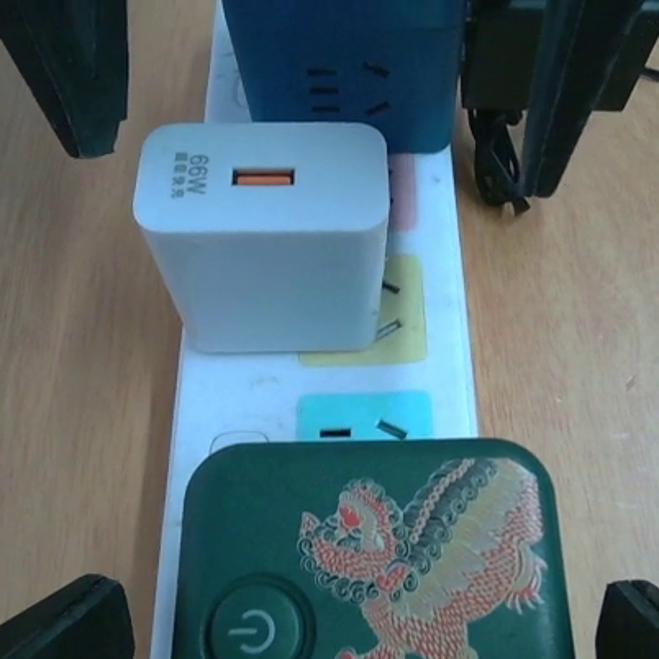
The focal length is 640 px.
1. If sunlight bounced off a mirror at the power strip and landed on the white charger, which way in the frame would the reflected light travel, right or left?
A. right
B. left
B
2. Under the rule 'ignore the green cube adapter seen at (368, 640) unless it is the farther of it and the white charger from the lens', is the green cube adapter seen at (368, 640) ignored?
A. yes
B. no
A
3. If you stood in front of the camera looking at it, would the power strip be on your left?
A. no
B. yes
B
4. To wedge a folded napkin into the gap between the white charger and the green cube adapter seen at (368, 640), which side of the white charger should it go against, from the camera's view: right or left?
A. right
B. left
A
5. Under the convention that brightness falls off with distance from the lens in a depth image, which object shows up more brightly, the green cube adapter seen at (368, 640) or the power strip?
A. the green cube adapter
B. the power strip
A
